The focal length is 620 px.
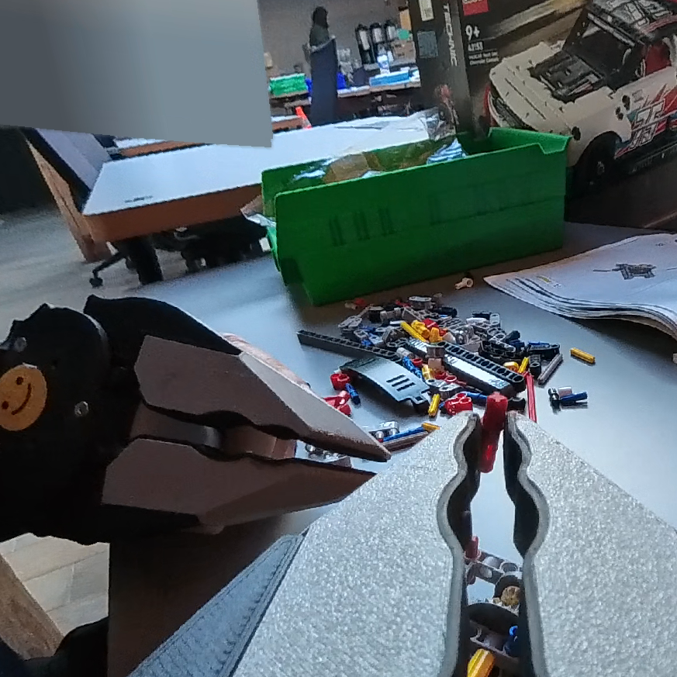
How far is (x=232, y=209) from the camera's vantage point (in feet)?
2.900

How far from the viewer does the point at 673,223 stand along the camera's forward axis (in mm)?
623

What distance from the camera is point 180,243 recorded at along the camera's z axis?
1.076 m

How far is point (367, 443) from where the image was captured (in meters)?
0.217

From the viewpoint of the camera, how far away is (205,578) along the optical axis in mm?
290

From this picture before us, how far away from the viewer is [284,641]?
0.075 meters

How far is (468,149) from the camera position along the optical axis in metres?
0.816

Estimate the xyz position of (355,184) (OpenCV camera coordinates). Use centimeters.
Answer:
(2.3, -12.6, 59.5)

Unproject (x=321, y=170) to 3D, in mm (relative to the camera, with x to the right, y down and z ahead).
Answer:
(-6, -178, 782)

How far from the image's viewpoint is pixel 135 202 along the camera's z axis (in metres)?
0.904

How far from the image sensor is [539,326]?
0.474 meters
